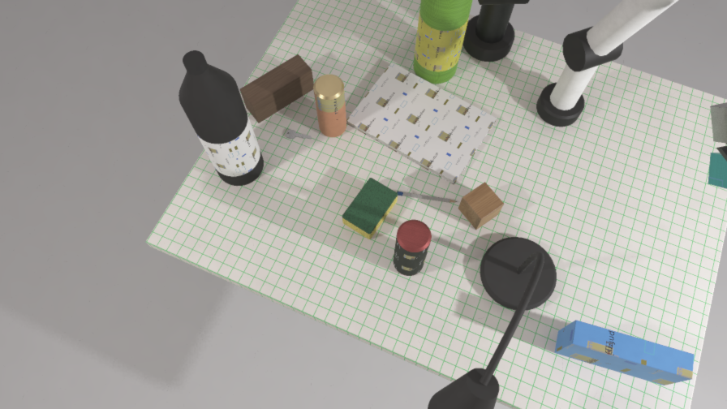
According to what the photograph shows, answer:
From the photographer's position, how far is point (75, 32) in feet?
7.715

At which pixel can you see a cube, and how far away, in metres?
(480, 205), 0.967 metres

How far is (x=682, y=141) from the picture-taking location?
1073 millimetres

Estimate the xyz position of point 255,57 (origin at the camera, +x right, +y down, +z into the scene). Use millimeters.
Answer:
(-439, -597, 2296)

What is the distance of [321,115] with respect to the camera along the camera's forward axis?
101.5cm

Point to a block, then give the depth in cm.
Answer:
(277,88), 105.2 cm

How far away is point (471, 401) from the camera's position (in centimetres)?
64.9

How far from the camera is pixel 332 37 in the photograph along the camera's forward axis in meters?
1.176

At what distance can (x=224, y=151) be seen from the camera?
921 millimetres

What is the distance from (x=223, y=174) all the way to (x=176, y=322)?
1.034 m

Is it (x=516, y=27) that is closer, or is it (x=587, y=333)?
(x=587, y=333)

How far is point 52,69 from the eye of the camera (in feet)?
7.475

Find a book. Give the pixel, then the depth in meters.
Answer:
[422,122], 1.079 meters

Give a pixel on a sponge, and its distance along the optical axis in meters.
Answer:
[369, 208], 0.986 meters

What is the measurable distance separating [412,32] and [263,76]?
1.100 feet

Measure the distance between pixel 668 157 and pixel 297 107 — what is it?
710mm

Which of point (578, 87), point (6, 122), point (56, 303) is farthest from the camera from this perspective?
point (6, 122)

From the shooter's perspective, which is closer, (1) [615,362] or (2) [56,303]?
(1) [615,362]

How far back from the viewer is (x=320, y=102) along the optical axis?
3.206 ft

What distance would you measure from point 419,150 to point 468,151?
90mm

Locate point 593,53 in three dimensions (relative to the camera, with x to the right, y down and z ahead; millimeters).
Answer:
(366, -240, 903)
